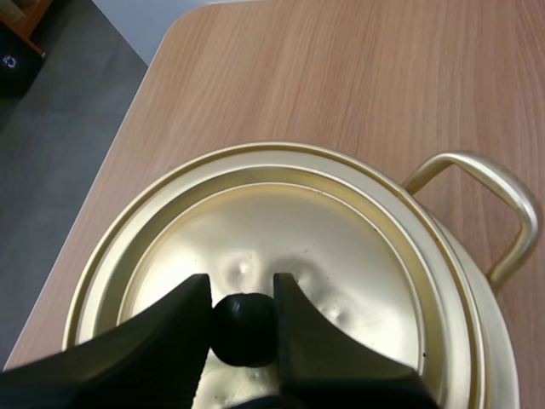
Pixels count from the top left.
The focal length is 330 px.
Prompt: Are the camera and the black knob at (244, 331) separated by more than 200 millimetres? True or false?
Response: False.

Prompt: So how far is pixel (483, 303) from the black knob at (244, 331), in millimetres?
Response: Approximately 87 millimetres.

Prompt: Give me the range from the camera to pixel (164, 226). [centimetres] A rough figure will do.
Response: Approximately 16 centimetres.

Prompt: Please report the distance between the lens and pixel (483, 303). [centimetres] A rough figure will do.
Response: Approximately 12 centimetres.

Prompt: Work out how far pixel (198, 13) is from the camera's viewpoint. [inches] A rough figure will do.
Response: Approximately 14 inches.

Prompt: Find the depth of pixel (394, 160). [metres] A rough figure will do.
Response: Approximately 0.23 metres.

